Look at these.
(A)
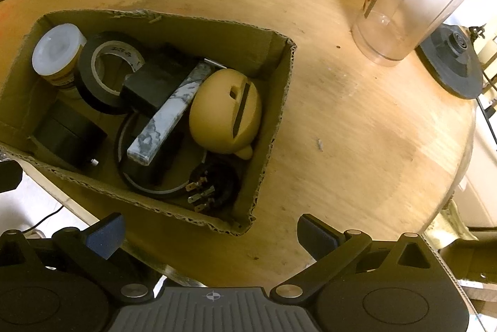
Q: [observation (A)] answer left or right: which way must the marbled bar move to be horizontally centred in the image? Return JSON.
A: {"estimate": "right"}
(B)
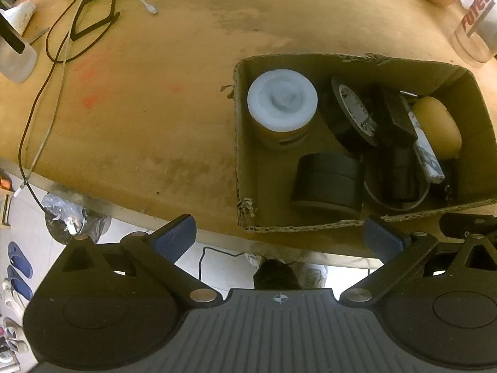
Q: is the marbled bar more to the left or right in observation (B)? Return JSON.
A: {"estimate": "right"}
